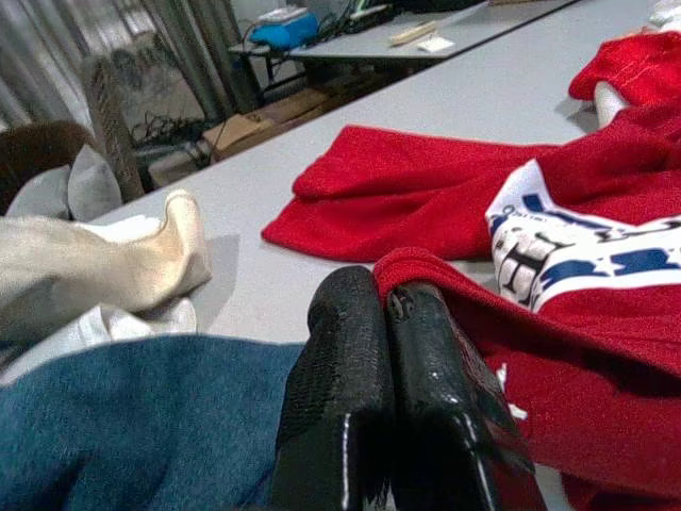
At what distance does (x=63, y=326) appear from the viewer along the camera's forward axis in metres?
0.258

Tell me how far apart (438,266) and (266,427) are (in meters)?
0.109

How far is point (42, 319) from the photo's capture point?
0.812 feet

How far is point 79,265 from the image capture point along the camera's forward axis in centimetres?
27.2

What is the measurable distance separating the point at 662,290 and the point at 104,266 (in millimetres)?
316

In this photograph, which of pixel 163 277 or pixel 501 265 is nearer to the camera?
pixel 501 265

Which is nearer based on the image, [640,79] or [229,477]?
[229,477]

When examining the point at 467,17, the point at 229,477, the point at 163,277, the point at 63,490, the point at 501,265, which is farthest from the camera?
the point at 467,17

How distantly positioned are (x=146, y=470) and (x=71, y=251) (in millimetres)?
221

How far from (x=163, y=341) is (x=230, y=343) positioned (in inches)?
1.30

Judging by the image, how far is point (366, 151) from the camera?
43.4 cm

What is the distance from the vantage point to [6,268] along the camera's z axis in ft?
0.763

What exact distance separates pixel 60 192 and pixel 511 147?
140.1 cm

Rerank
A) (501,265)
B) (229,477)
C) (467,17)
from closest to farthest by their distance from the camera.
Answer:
(229,477) < (501,265) < (467,17)

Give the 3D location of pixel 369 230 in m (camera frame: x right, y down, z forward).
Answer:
(0.020, -0.022, 0.359)

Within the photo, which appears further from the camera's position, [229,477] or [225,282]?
[225,282]

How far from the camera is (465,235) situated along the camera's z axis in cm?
29.9

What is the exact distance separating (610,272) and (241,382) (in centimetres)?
16.9

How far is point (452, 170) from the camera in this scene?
1.122ft

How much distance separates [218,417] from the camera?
161 millimetres

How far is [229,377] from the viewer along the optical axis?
0.179 metres

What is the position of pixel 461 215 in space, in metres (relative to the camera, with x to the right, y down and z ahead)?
(0.084, -0.030, 0.311)

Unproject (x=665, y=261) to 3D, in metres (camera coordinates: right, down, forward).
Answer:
(0.142, 0.002, 0.190)
